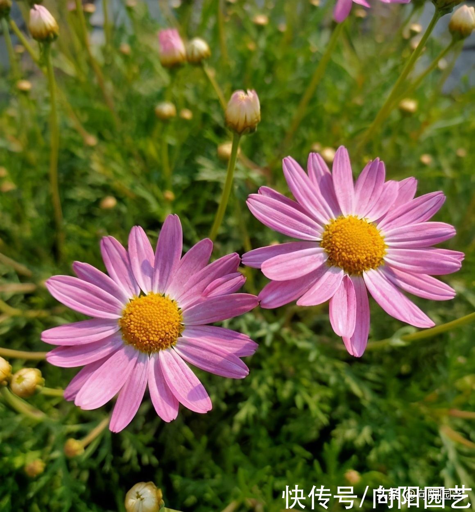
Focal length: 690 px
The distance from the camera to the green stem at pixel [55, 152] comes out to 0.195 meters.
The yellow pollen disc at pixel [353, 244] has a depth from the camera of 0.169 meters.
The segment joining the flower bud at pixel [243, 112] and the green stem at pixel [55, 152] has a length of 0.064 meters.
